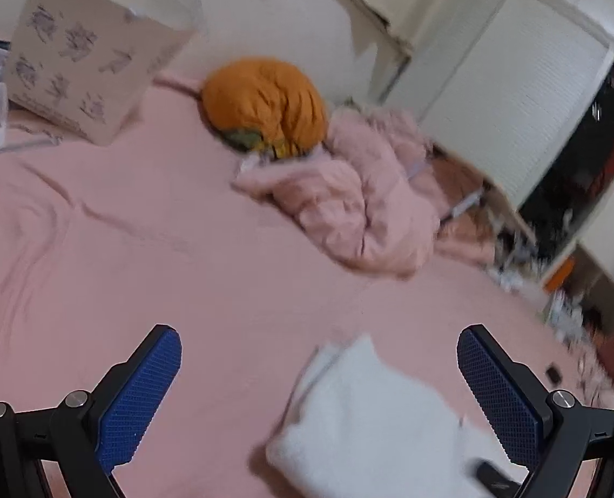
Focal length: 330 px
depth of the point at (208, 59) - 856 mm.
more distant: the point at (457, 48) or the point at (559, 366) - The point at (457, 48).
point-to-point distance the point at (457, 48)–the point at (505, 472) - 1788 mm.
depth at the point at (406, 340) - 557 mm.
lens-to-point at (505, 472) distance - 366 mm.
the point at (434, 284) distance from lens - 834 mm.
